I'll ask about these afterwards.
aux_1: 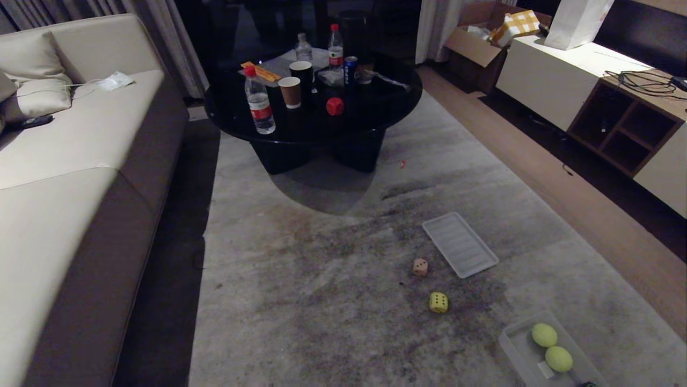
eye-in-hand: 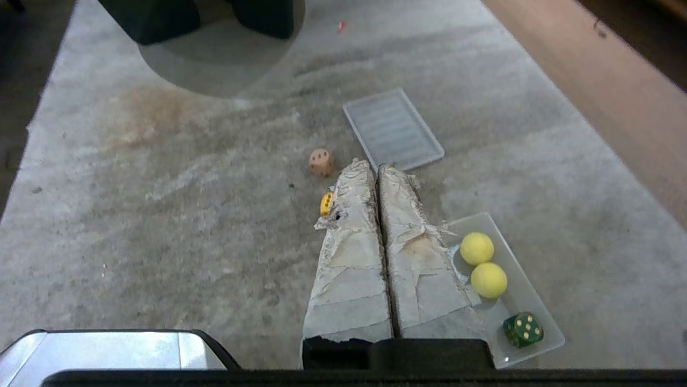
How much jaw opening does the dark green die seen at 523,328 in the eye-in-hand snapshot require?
2.4 inches

